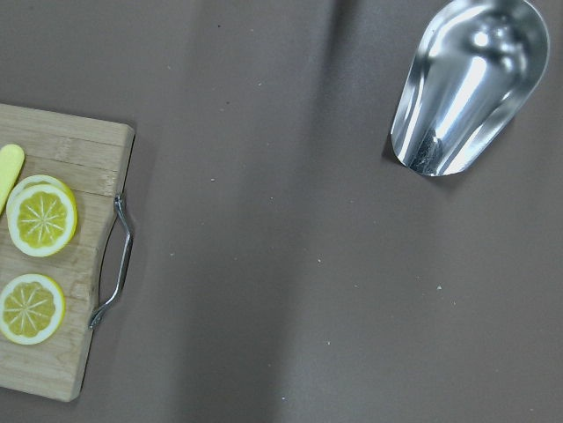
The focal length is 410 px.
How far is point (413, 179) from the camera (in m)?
0.349
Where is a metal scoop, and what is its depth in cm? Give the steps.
Location: (466, 83)
Opposite edges: (413, 59), (519, 108)
Size in the image = √((519 − 413)² + (108 − 59)²) = 117 px
Physical size ≈ 9.2 cm
Distance from the camera = focal length × physical size / size in the image = 410 × 9.2 / 117 = 32.2 cm
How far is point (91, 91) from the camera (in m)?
0.375
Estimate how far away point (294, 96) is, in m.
0.362
